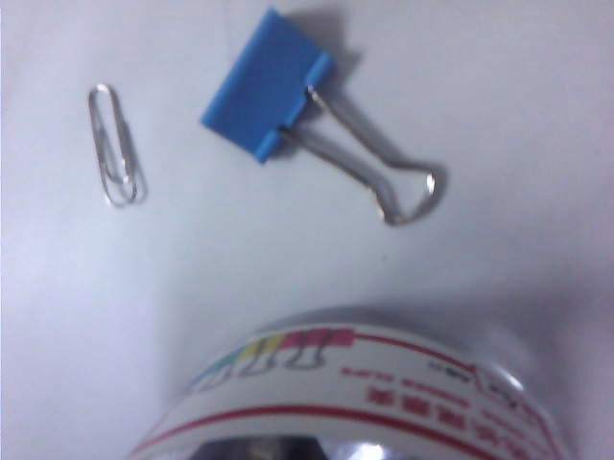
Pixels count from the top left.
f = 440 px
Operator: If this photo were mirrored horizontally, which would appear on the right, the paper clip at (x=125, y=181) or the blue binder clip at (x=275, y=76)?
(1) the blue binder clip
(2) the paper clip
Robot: (2)
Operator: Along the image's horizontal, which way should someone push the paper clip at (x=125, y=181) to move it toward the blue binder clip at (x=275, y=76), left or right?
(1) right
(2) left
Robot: (1)
